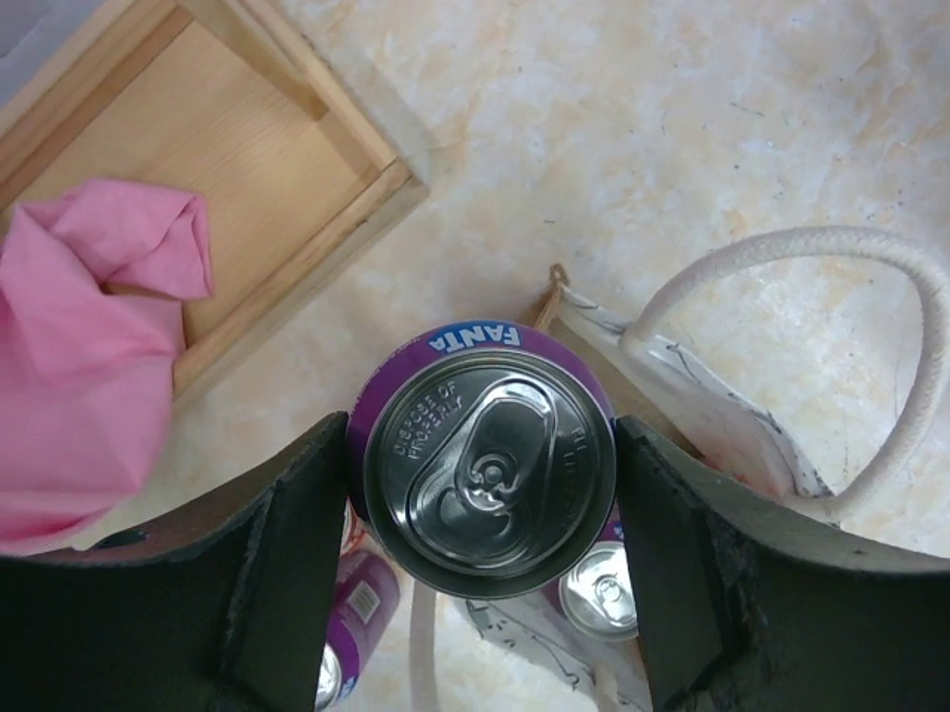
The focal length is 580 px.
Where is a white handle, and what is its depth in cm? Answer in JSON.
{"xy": [866, 244], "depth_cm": 17.5}
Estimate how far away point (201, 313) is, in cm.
44.3
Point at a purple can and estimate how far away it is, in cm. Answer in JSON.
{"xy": [480, 433], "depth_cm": 12.5}
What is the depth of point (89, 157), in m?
0.45
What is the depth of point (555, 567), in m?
0.13
